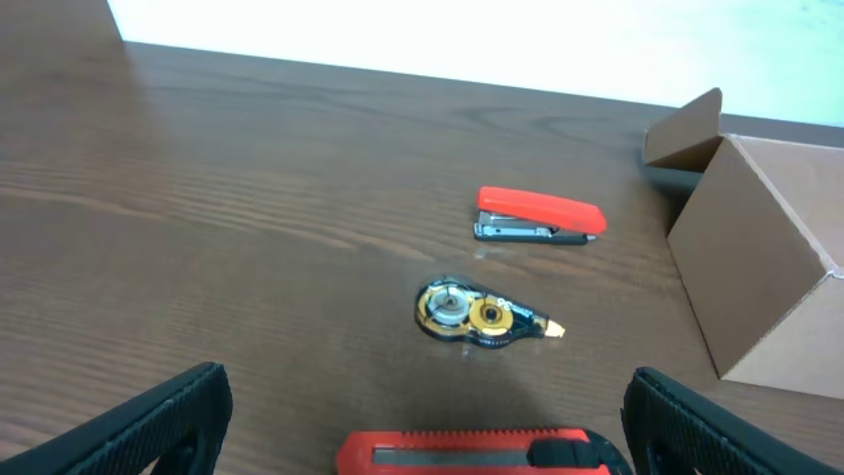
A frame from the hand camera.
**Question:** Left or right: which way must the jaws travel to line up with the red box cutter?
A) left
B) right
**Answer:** B

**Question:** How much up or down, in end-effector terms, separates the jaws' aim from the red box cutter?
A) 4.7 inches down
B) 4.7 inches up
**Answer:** A

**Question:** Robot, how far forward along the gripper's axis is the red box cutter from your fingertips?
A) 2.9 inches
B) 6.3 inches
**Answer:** A

